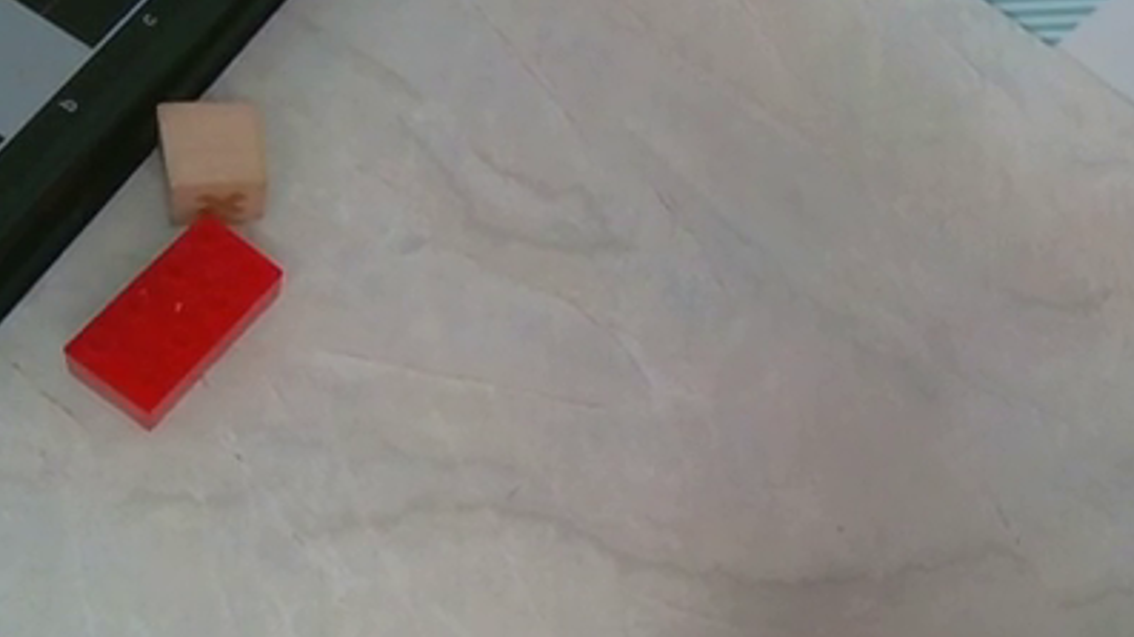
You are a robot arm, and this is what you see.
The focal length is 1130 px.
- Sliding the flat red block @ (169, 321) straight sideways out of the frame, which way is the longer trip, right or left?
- Right
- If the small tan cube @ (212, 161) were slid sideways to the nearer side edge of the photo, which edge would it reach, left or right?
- Left
